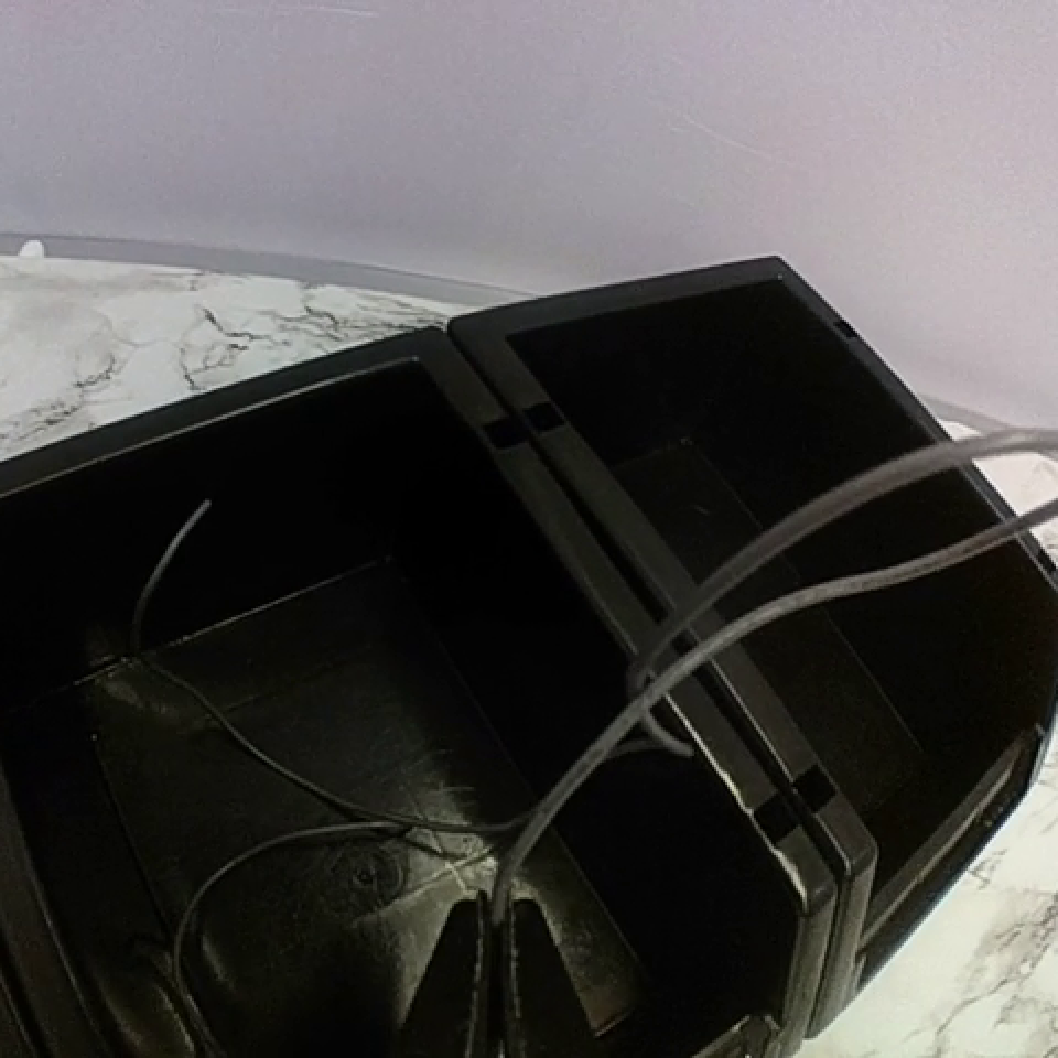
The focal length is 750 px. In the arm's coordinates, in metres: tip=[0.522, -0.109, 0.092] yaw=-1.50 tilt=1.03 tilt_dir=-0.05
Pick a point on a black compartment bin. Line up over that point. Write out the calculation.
Black compartment bin: pixel (391, 596)
Going straight down, the gripper lands at: (497, 931)
Offset right in the image ≈ -0.013 m
Offset up in the image ≈ 0.096 m
Image right, in the arm's axes = (cos(yaw), sin(yaw)) = (cos(-1.50), sin(-1.50)) = (0.071, -0.997)
Image up, in the arm's axes = (-sin(yaw), cos(yaw)) = (0.997, 0.071)
Move = offset right × image right + offset up × image up = -0.013 × (0.071, -0.997) + 0.096 × (0.997, 0.071) = (0.095, 0.020) m
New position = tip + move = (0.522, -0.109) + (0.095, 0.020) = (0.617, -0.089) m
Distance to move = √(0.095² + 0.020²) = 0.097 m
Lined up before the move (within 0.02 m)? 0.097 ≥ 0.02, so no
